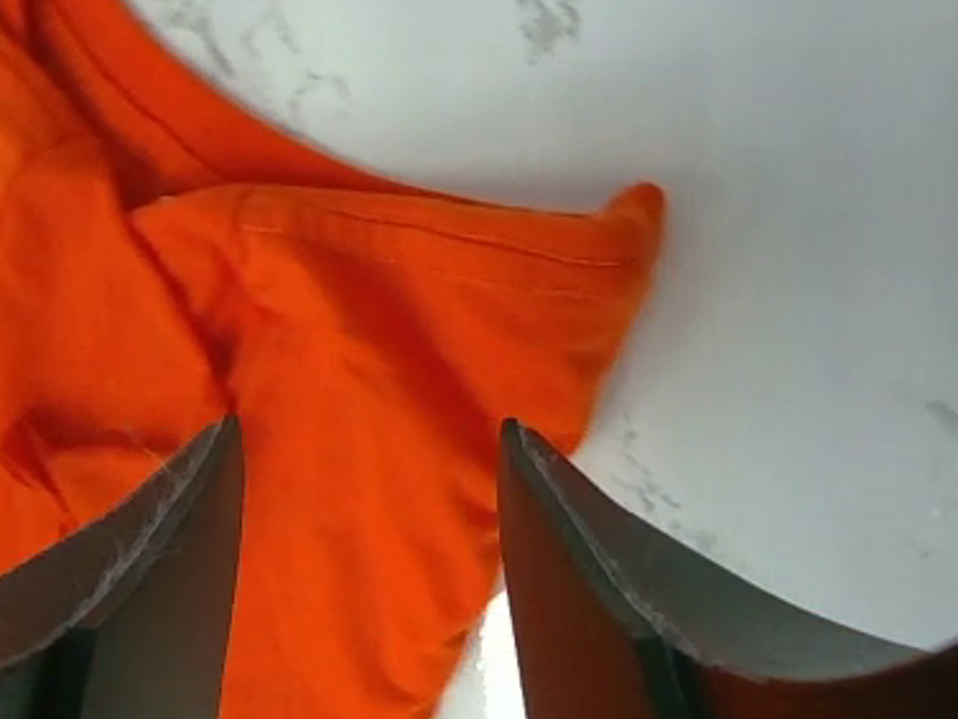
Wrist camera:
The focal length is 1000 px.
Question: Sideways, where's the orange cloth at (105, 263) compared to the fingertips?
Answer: left: 6.5 cm

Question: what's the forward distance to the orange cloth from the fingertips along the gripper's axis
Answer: 8.8 cm

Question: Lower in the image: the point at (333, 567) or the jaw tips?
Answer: the point at (333, 567)

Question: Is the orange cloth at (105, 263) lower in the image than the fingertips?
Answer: no

